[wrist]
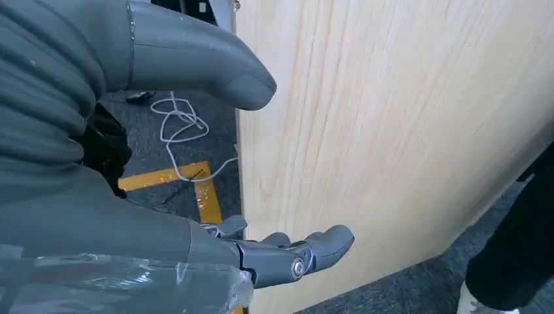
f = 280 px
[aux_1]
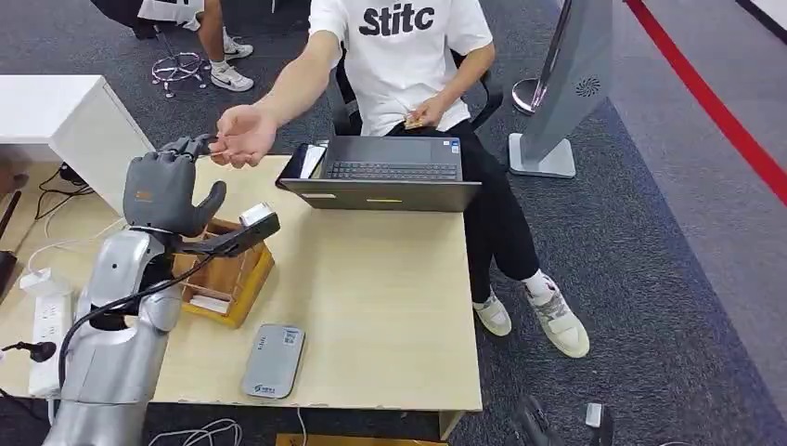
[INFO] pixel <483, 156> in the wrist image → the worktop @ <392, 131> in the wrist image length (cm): 24
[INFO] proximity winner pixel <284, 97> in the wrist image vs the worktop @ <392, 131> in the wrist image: pixel <284, 97> in the wrist image
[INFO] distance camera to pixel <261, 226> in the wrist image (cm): 36
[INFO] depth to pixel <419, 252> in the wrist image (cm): 69
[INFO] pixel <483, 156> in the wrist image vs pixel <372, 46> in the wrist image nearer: pixel <372, 46> in the wrist image
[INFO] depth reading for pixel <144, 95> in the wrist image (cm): 121
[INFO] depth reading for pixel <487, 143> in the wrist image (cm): 43
